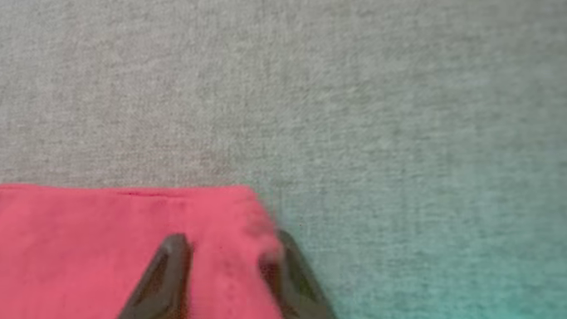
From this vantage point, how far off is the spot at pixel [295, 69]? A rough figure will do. It's about 11 cm away.
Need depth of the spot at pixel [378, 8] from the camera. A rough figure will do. Roughly 11 cm.
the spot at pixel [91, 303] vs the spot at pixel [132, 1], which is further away Farther: the spot at pixel [132, 1]
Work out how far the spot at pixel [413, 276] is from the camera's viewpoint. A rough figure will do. It's roughly 9 cm from the lens.
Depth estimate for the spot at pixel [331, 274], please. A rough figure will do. 9 cm, roughly.
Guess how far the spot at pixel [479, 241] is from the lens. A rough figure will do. Roughly 9 cm.
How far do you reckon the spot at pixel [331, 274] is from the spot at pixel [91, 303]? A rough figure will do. roughly 7 cm
